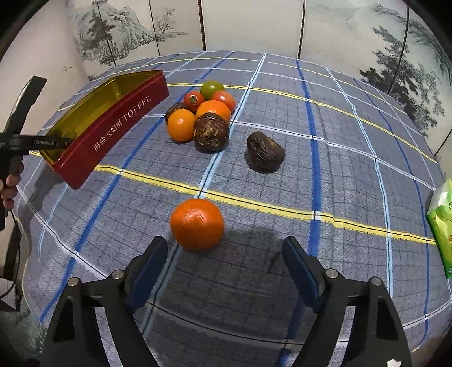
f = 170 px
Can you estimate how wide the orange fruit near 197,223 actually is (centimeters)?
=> 3.7cm
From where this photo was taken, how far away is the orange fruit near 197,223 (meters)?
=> 0.112m
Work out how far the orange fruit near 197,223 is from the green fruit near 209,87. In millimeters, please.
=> 197mm
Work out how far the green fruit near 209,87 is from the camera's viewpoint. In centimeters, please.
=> 21.3cm
